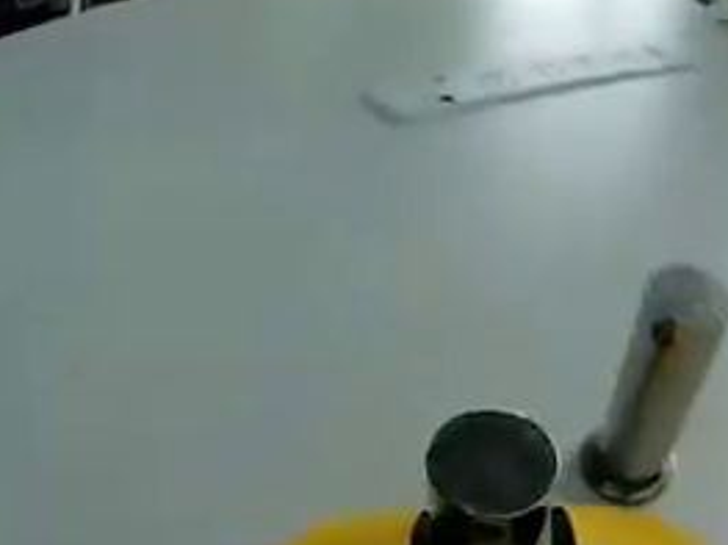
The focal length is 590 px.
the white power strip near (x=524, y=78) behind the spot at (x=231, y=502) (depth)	22.4 centimetres.
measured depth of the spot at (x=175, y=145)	32.3 centimetres.
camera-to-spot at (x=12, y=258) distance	24.7 centimetres.
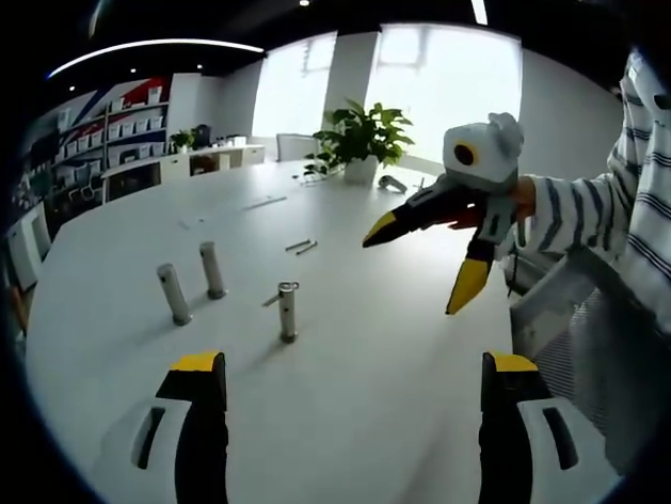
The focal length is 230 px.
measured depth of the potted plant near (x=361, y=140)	79.9 centimetres.
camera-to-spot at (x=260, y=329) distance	21.2 centimetres.
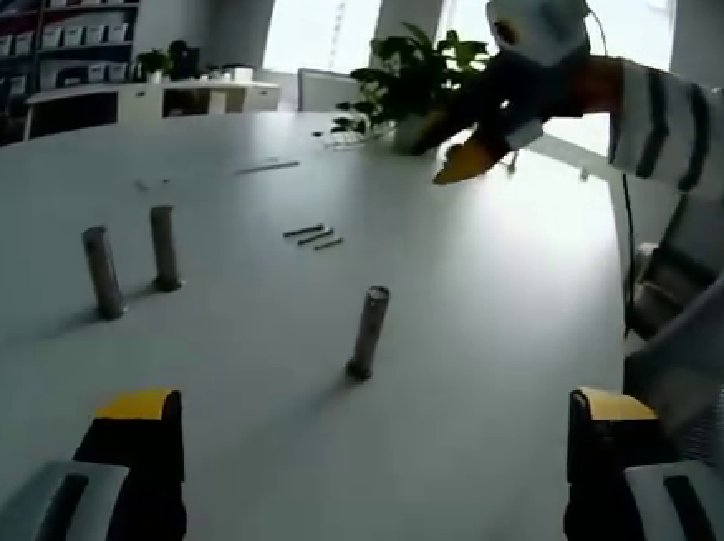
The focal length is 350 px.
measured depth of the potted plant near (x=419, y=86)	78.4 centimetres.
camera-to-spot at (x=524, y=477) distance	16.3 centimetres.
